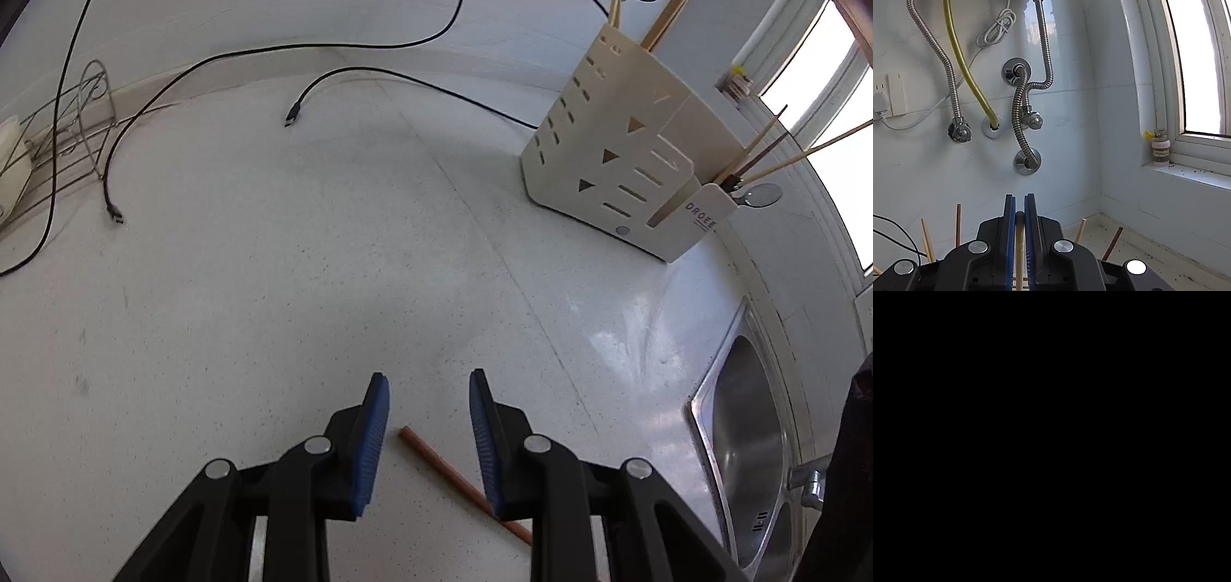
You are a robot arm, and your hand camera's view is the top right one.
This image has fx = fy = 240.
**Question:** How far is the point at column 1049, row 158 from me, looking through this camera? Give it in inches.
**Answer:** about 22.7 inches

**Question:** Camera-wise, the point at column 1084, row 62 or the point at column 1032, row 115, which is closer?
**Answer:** the point at column 1032, row 115

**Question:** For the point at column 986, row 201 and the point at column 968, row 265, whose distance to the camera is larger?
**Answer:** the point at column 986, row 201

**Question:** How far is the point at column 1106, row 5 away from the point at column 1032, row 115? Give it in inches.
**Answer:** about 13.3 inches

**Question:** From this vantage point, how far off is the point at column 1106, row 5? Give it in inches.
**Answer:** about 19.5 inches

